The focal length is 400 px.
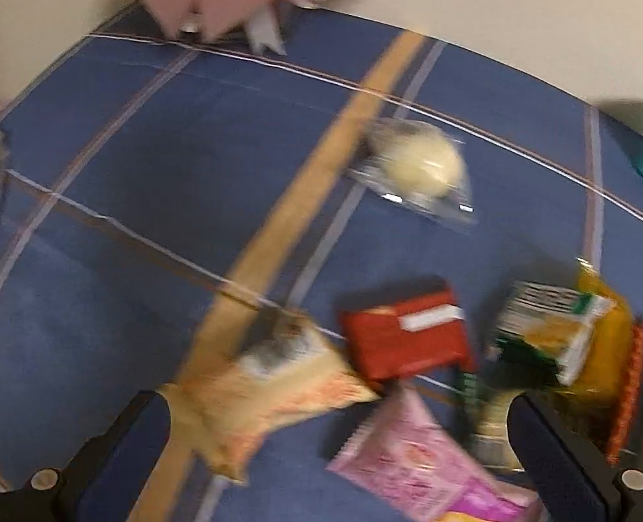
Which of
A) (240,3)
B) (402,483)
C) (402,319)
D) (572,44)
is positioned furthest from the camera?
(572,44)

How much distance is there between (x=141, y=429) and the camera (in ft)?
0.276

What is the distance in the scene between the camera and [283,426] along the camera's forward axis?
0.705 ft

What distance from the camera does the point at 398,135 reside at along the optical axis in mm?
278

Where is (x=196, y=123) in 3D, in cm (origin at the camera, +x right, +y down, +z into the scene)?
(-11.1, -12.2, 32.9)

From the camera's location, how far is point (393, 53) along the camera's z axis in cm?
39.2

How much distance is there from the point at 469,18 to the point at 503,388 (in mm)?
395

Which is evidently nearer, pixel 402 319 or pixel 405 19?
pixel 402 319

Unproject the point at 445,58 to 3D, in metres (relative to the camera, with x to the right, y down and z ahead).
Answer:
(0.136, -0.228, 0.393)

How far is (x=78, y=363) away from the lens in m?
0.226

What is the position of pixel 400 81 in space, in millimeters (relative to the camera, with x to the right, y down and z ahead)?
(76, -178, 365)

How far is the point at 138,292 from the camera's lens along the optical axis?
25.1 centimetres

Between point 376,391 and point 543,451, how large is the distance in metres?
0.141

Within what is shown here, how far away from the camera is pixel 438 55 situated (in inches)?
15.53

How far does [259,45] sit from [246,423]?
1.115 feet

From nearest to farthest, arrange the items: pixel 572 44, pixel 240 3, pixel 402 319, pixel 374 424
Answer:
pixel 374 424 → pixel 402 319 → pixel 240 3 → pixel 572 44

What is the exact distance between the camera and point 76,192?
29.2cm

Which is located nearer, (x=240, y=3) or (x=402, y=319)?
(x=402, y=319)

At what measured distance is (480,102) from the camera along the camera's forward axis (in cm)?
35.6

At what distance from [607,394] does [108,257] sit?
13.61 inches

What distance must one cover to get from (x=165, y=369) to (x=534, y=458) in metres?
0.209

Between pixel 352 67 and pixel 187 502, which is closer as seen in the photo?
pixel 187 502

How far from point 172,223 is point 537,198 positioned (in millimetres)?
290
